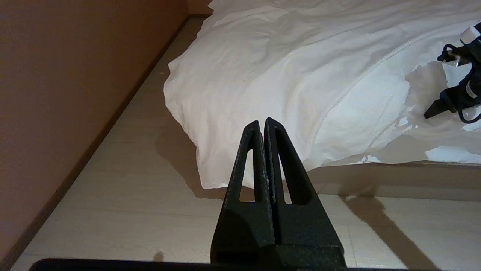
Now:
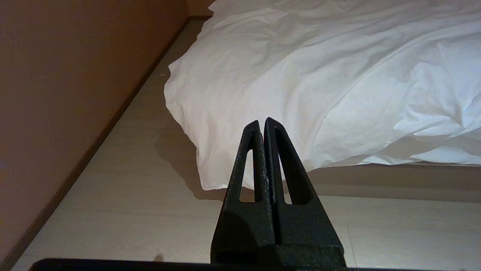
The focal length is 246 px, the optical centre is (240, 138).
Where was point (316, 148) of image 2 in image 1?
[317, 147]
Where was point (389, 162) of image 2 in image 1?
[389, 161]
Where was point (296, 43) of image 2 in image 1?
[297, 41]
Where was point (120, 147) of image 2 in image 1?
[119, 146]
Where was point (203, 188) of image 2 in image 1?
[203, 187]
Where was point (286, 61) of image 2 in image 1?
[286, 59]
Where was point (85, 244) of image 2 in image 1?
[85, 243]
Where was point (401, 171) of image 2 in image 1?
[402, 170]
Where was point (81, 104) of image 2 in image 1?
[80, 102]
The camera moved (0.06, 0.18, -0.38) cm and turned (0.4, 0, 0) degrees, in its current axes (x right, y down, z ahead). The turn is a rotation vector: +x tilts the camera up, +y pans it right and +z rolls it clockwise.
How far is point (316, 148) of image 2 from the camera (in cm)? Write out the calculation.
Same point in image 1: (317, 147)
Lens distortion: small
With the camera's turn undone = (317, 147) rotated by (-0.4, 0, 0) degrees = (317, 149)
Shift in x = 317 - 316 = 1 px, too small to triangulate
Estimated depth: about 63.0 cm
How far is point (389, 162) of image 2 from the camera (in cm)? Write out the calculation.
Same point in image 1: (389, 161)
Lens distortion: small
With the camera's turn undone = (389, 161) rotated by (-0.4, 0, 0) degrees = (389, 163)
Shift in y = 163 - 162 = 1 px, too small to triangulate
Estimated depth: about 72.5 cm
